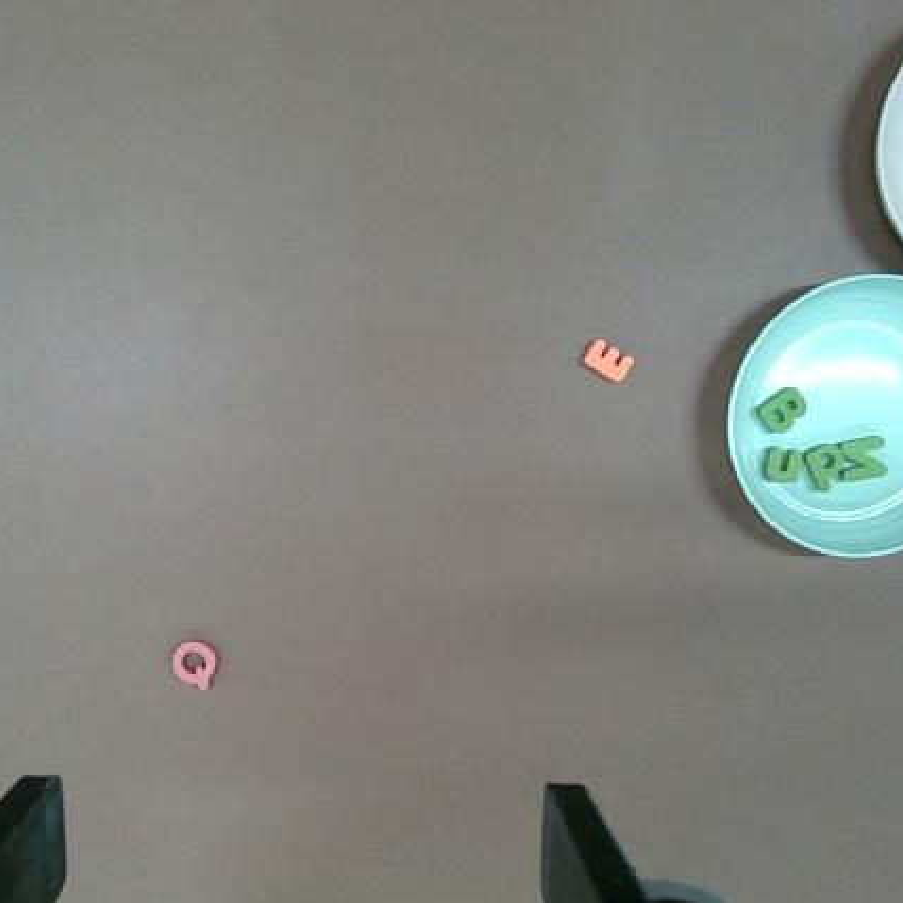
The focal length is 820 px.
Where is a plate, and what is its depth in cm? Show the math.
Location: (870, 390)
Endpoints: (868, 276), (868, 556)
Size in pixels = 556 - 276 = 280 px
Actual size ≈ 19.8 cm
Depth = focal length * actual size / size in pixels = 820 * 19.8 / 280 = 58.0 cm
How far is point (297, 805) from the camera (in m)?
0.64
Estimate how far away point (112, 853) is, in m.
0.65
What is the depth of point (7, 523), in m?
0.61
